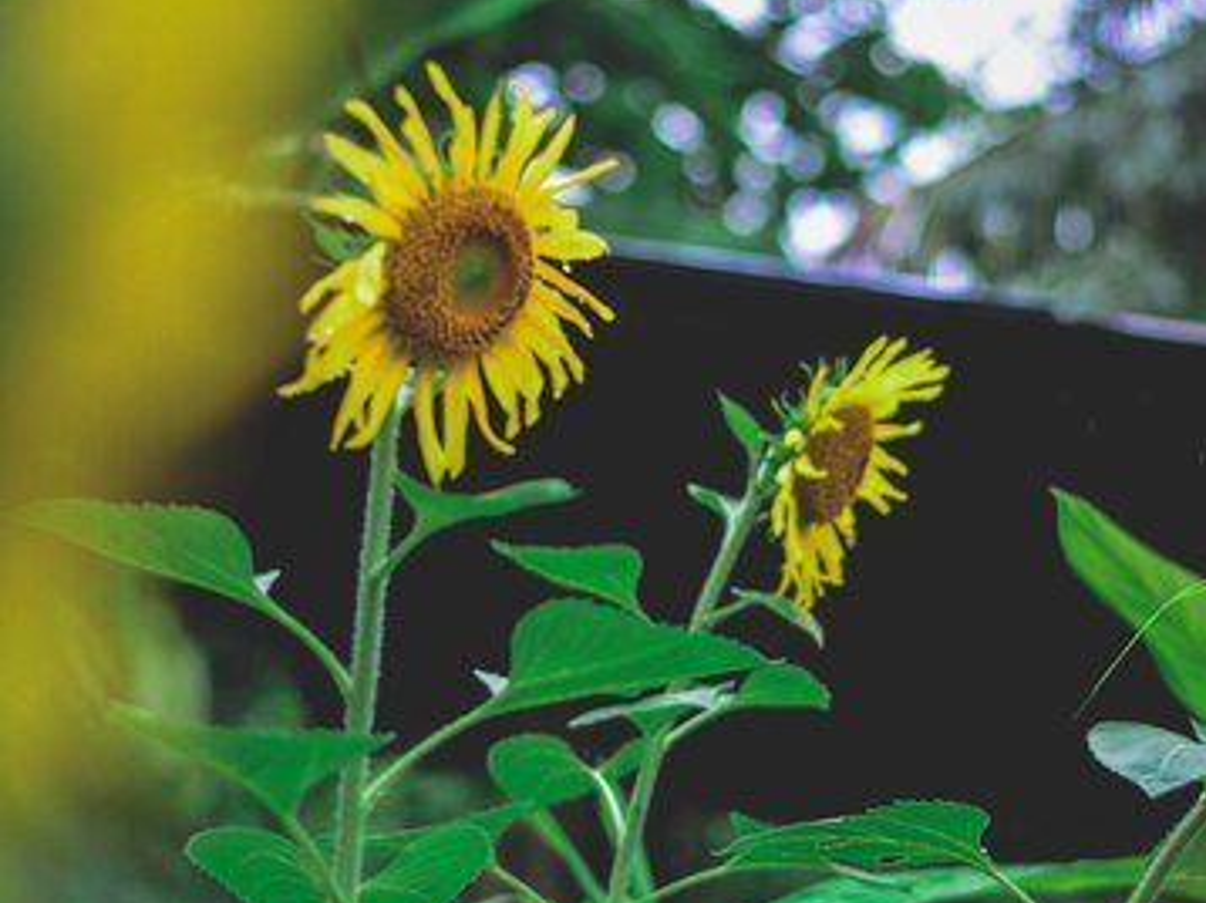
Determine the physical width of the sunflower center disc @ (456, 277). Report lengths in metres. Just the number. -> 0.05
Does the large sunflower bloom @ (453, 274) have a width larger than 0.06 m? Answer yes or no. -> Yes.
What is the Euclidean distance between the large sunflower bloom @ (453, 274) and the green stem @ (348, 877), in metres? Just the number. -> 0.23
